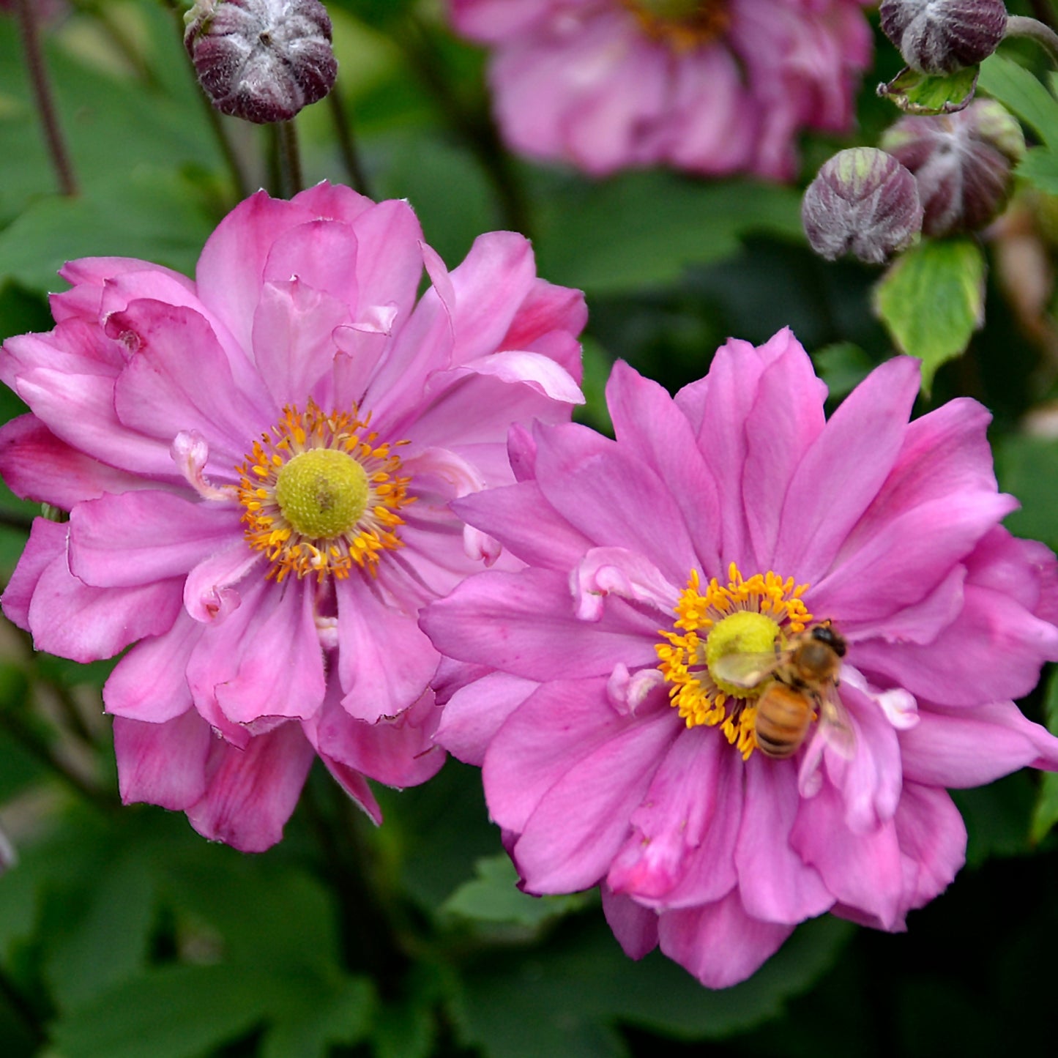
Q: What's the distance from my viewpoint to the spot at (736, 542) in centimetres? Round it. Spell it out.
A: Nineteen centimetres
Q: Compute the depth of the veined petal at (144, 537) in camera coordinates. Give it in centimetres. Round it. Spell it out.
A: Twenty centimetres
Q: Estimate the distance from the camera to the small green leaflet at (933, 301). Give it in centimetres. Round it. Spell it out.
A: Twenty-one centimetres
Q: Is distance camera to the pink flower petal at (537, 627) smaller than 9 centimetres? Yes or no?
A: No
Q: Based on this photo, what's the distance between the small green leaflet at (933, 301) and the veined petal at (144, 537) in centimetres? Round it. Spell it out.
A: Eight centimetres
